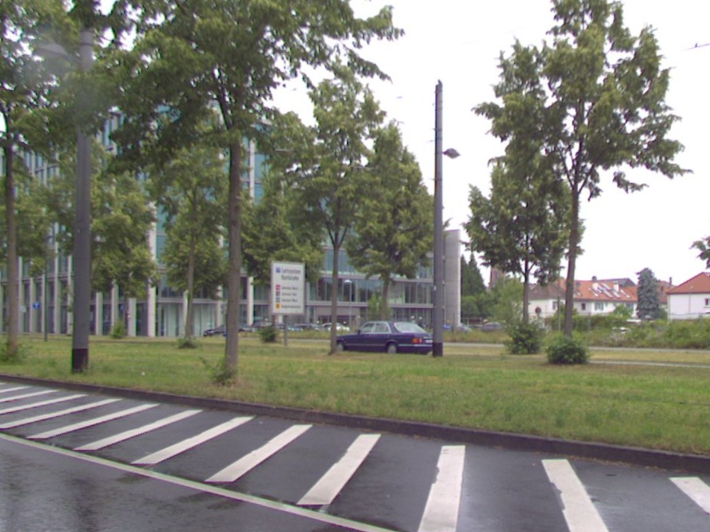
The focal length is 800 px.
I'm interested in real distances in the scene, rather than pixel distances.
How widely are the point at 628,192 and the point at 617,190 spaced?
0.94 feet

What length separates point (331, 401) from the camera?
40.9 ft

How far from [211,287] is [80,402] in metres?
45.1

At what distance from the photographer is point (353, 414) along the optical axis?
10383 mm

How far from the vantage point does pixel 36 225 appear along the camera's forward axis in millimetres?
44798

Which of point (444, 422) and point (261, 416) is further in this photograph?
point (261, 416)

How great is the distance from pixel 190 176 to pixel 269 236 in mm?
15541

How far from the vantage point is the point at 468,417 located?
390 inches

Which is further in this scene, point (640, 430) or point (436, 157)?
point (436, 157)

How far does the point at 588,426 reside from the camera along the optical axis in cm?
866

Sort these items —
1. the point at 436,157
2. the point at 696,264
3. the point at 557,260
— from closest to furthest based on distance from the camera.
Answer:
the point at 436,157 → the point at 696,264 → the point at 557,260

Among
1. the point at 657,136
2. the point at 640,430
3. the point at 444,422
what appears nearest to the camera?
the point at 640,430

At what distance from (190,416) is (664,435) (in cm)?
708

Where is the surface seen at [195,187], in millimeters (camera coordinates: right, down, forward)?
(-6735, -3277, 35339)

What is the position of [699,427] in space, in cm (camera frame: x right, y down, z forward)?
(407, 185, 900)

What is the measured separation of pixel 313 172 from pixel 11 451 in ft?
40.5

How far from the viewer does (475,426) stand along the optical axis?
29.6 ft

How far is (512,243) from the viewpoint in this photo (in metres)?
37.1

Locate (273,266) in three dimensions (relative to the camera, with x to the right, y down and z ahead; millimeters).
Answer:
(-4774, 42, 49073)

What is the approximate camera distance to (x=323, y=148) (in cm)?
3098

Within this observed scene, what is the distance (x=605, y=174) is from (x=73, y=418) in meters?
17.9

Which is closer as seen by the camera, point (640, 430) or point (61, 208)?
point (640, 430)

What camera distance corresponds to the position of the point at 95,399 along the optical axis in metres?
14.8
